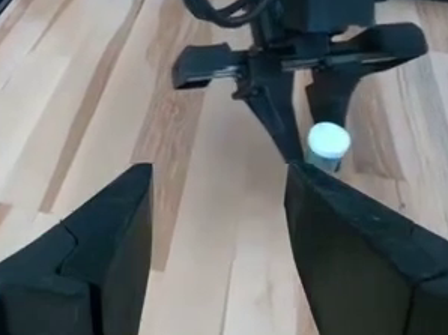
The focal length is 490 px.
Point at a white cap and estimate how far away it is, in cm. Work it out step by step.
Location: (328, 137)
Edges: (308, 140), (351, 140)
Size in pixels = 351 − 308 = 43 px
Physical size ≈ 2.9 cm
Depth = focal length × physical size ÷ size in pixels = 490 × 2.9 ÷ 43 = 33.0 cm
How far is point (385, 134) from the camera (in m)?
0.423
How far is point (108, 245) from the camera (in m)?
0.068
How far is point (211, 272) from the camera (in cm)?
32.5
